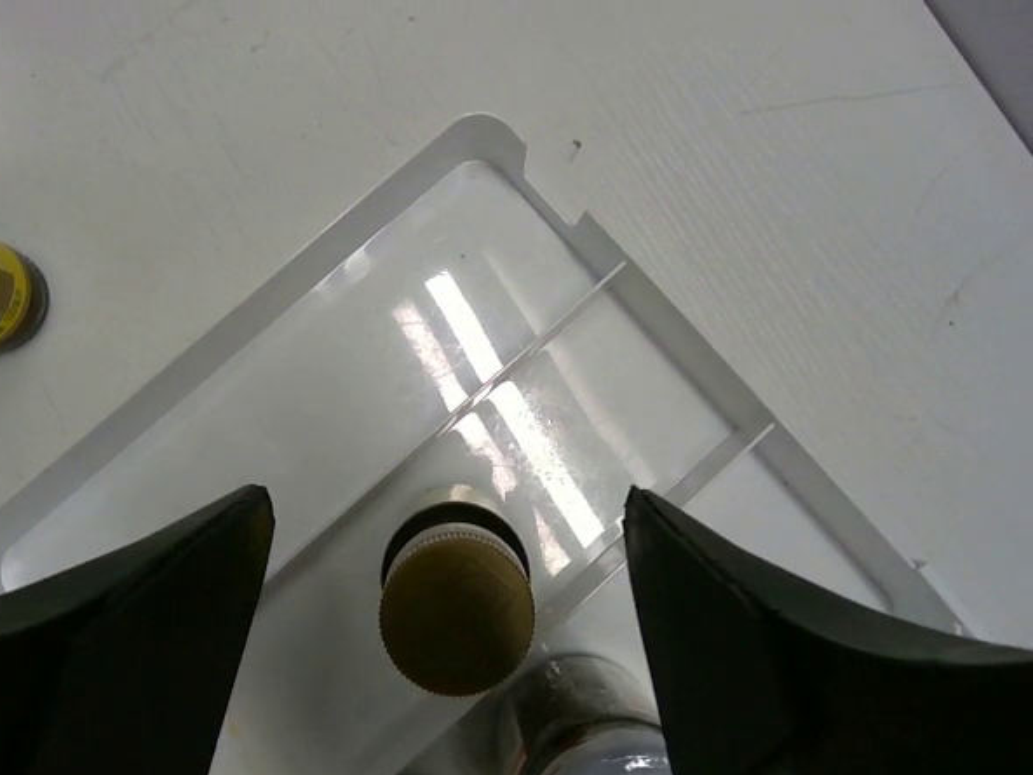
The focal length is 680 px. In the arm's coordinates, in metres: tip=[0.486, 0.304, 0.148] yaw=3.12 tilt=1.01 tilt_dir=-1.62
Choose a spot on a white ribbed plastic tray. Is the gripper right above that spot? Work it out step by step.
White ribbed plastic tray: pixel (462, 335)
Spot straight below the gripper: (446, 504)
Gap right in the image ≈ 0.007 m
Gap up in the image ≈ 0.069 m
Image right, in the arm's axes = (cos(yaw), sin(yaw)) = (cos(3.12), sin(3.12)) = (-1.000, 0.022)
Image up, in the arm's axes = (-sin(yaw), cos(yaw)) = (-0.022, -1.000)
Move = gap right * image right + gap up * image up = 0.007 * (-1.000, 0.022) + 0.069 * (-0.022, -1.000) = (-0.009, -0.069) m
Target = tip + move = (0.486, 0.304) + (-0.009, -0.069) = (0.477, 0.235) m
Distance to move = sqrt((-0.009)^2 + (-0.069)^2) = 0.070 m
Lined up (within 0.02 m)? 0.070 >= 0.02, so no
